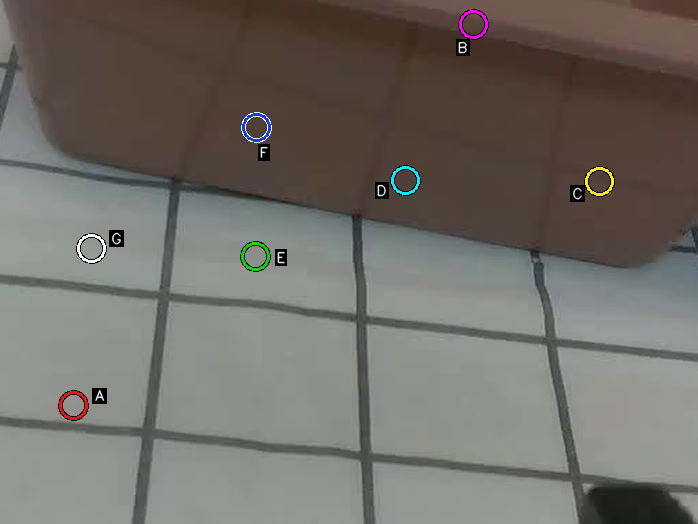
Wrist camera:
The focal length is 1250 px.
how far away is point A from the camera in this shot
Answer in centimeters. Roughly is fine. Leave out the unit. 27
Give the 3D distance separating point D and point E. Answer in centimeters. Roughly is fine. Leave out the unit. 4
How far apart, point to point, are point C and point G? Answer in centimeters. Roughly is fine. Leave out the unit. 12
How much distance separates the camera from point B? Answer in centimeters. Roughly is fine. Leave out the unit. 24
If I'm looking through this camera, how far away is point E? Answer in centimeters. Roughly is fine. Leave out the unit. 31
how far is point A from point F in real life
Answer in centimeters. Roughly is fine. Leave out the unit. 8
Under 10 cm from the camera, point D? No.
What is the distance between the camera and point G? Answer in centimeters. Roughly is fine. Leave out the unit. 30
